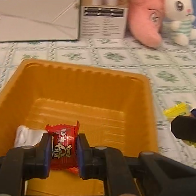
**Question:** Hey, which is nearer the camera, the red wrapped candy at (63, 147) or the orange tray at (79, 79)?
**Answer:** It's the red wrapped candy.

**Question:** depth from camera for the white wrapper at (27, 136)
**Answer:** I'd estimate 11.0in.

**Question:** Quick check: how far is the white wrapper at (27, 136) from the orange tray at (79, 79)?
**Answer:** Best guess: 5.1in.

**Question:** What's the depth of the surface at (142, 165) in this frame?
**Answer:** Looks like 3.7in.

**Question:** Report the depth value at the surface at (165, 127).
**Answer:** It's roughly 14.2in from the lens.

**Question:** What's the camera's distance to the surface at (92, 173)?
**Answer:** It's about 3.9in away.

**Question:** What's the distance from my viewpoint to the surface at (110, 55)?
**Answer:** Roughly 20.5in.

**Question:** Camera-to-surface at (25, 44) range?
**Answer:** It's roughly 20.4in from the lens.

